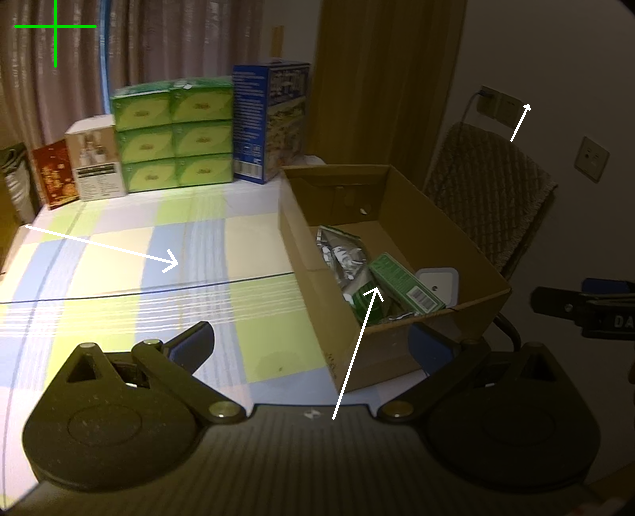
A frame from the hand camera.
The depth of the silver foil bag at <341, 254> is 0.396 m.
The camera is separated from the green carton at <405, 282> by 0.337 m.
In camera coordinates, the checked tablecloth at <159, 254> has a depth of 0.463 m.
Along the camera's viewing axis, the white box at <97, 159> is 0.505 m out.
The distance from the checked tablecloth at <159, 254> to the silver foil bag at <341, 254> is 0.309 m.
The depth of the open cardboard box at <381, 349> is 0.265 m.
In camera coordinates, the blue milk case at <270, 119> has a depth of 0.593 m.
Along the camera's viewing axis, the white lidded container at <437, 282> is 0.371 m out.
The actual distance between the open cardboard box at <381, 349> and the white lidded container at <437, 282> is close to 0.155 m.
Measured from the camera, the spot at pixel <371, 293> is 0.358 m away.
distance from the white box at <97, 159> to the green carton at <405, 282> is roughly 0.652 m
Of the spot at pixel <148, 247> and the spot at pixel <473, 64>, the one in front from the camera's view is the spot at pixel <148, 247>.
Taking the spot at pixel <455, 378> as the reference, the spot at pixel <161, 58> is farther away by 0.996 m.
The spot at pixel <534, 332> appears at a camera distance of 0.680 m.
